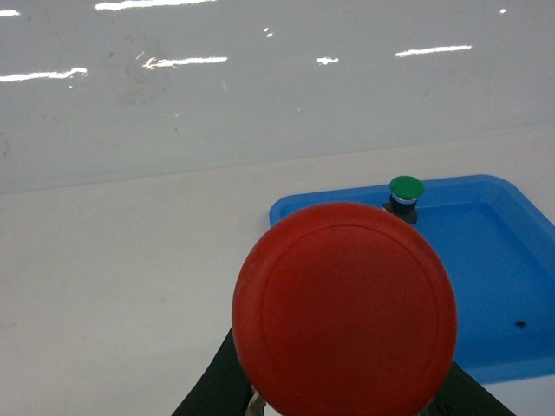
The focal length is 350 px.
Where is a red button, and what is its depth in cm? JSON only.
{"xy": [346, 310], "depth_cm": 6.3}
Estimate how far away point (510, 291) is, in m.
0.38
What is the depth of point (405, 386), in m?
0.06
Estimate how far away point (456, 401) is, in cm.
6.3
